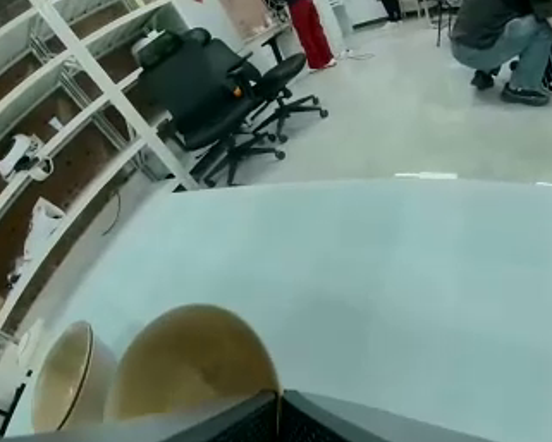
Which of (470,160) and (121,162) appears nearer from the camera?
(470,160)

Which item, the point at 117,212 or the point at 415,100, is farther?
the point at 117,212

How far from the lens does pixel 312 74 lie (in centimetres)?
304.6

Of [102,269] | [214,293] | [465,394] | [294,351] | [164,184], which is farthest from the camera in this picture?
[164,184]

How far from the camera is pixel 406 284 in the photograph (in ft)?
0.486

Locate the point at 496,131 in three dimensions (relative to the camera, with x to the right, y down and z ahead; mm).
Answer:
(1125, -508, 1090)

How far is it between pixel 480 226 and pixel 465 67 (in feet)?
7.953

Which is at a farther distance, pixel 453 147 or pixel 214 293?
pixel 453 147

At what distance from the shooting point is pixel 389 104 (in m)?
1.743

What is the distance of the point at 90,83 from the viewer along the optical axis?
6.508 ft

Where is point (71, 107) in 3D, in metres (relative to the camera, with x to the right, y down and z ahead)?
(-1.795, -1.070, 1.921)

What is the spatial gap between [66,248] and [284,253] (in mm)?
2519

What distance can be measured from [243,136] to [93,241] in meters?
1.653

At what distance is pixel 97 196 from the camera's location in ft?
7.024

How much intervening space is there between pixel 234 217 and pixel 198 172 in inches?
89.20

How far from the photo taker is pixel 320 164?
1565mm

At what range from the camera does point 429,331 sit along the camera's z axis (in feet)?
0.403

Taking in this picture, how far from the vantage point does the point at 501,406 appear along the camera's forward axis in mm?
79

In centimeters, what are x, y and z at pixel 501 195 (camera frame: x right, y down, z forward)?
(16.1, -2.5, 15.2)

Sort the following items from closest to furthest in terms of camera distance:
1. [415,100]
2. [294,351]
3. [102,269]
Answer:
[294,351] → [102,269] → [415,100]

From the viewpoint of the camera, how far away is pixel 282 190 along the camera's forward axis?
283 mm

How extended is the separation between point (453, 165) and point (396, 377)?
4.191 feet

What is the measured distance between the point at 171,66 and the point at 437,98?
1858 mm
